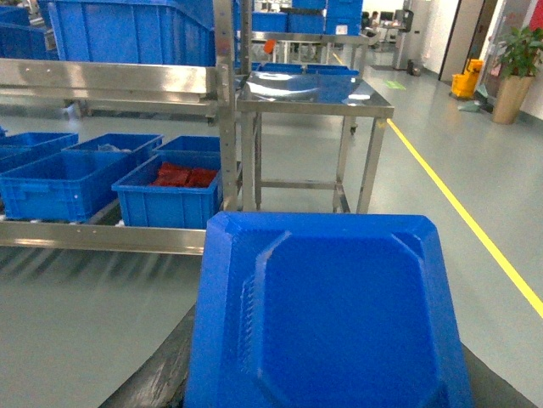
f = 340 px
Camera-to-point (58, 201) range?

Approximately 126.6 cm

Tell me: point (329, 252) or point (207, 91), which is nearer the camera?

Point (329, 252)

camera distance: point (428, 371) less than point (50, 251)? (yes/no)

Yes

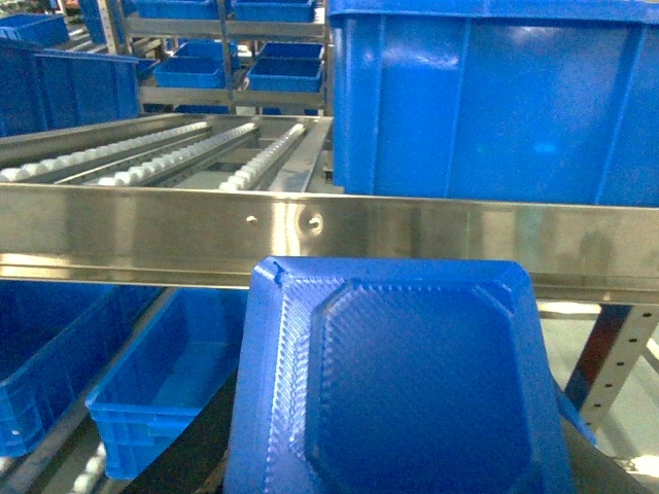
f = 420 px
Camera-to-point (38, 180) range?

Approximately 57.3 cm

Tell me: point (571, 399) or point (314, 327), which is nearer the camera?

Point (314, 327)

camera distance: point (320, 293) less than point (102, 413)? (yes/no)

Yes

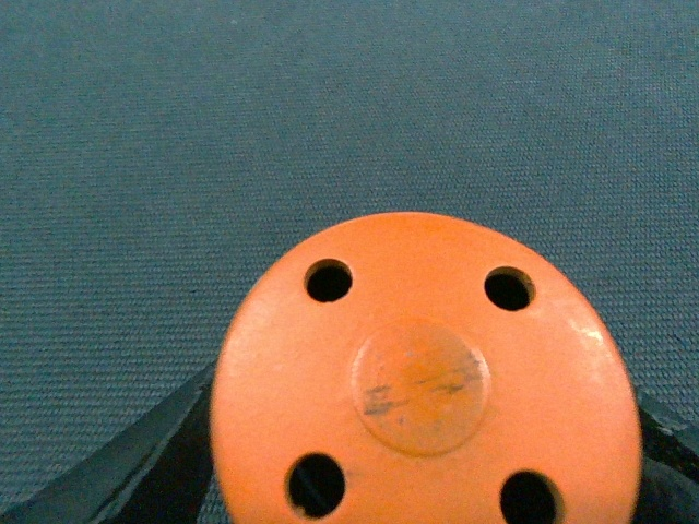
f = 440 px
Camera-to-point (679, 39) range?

Approximately 20.9 cm

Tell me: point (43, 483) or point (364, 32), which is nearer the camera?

Point (43, 483)

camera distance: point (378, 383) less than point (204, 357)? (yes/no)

Yes

